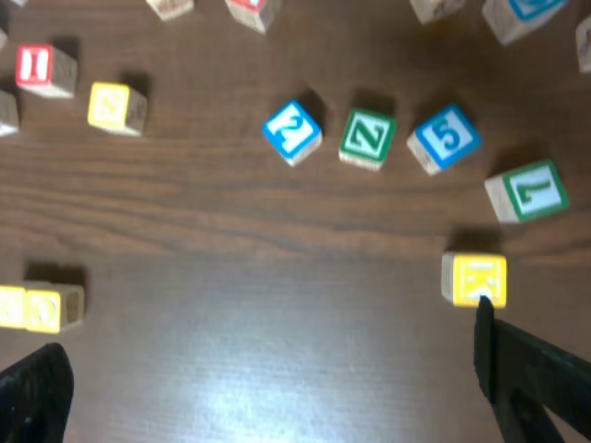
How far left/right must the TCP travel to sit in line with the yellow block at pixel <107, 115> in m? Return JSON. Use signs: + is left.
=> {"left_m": 0.113}
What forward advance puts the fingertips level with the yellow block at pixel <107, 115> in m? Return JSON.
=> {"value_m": 0.222}
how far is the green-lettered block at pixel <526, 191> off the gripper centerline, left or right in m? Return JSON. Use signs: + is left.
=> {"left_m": -0.159}
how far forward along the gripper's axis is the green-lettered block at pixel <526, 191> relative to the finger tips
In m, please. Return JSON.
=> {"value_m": 0.153}
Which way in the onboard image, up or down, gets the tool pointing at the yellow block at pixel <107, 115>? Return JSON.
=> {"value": "up"}
